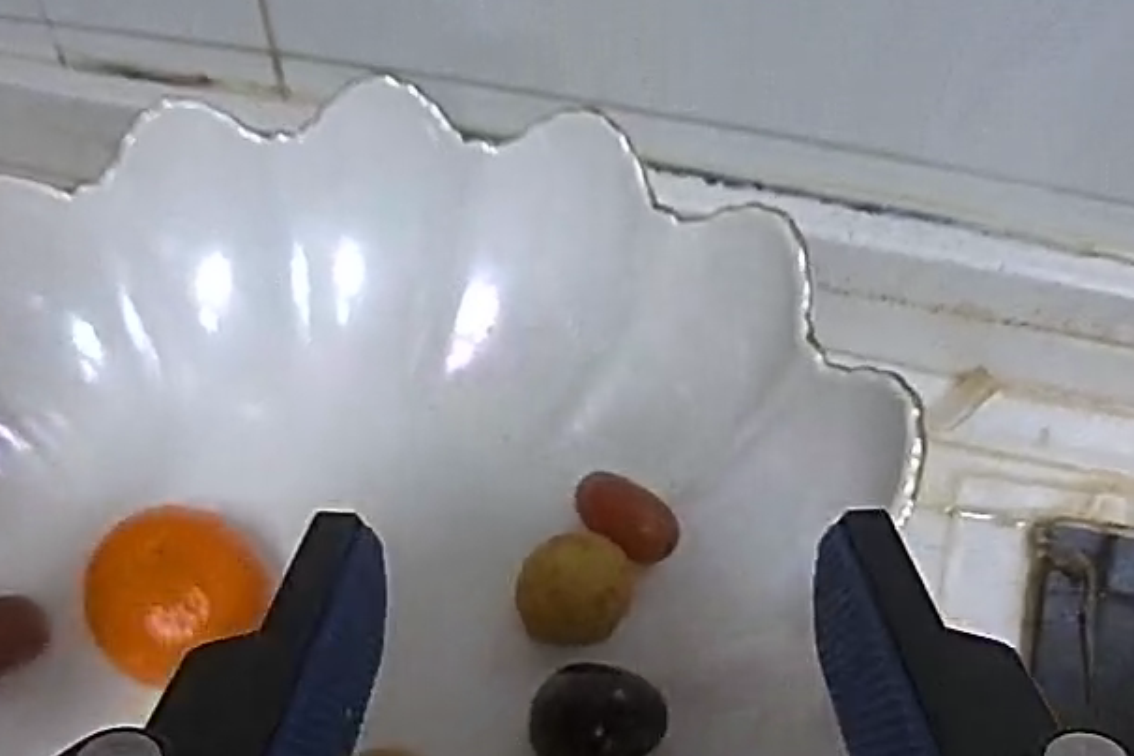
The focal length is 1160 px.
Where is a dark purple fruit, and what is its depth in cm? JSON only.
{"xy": [597, 726], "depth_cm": 22.2}
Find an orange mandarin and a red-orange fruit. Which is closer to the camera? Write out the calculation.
Orange mandarin: at (174, 590), depth ≈ 23.5 cm
Red-orange fruit: at (624, 515), depth ≈ 26.6 cm
Compare the depths: 23.5 < 26.6
Closer: orange mandarin
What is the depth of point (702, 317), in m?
0.288
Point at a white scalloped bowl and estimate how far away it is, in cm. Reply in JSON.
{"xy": [21, 289], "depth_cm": 29.5}
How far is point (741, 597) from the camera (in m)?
0.251
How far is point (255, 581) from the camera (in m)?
0.245
